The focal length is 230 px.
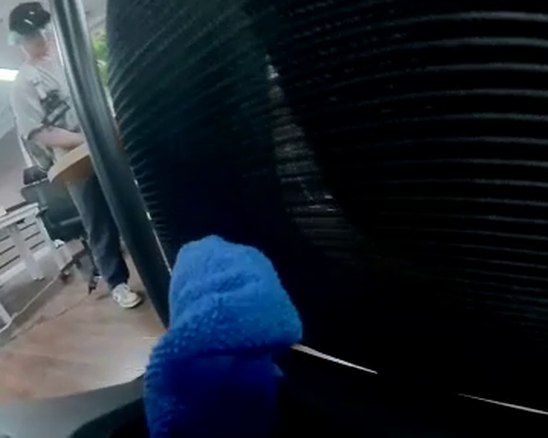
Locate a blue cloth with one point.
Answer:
[220,328]

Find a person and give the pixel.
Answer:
[45,101]

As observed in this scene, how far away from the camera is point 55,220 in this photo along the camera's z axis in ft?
4.70

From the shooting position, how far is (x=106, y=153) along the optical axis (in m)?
0.27

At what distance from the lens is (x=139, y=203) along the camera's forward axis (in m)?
0.31

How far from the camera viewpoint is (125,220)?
0.978 feet

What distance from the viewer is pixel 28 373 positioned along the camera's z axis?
53.6 centimetres

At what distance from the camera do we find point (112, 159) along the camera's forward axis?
273 millimetres

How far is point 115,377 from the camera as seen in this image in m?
0.60

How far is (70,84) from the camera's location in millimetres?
229
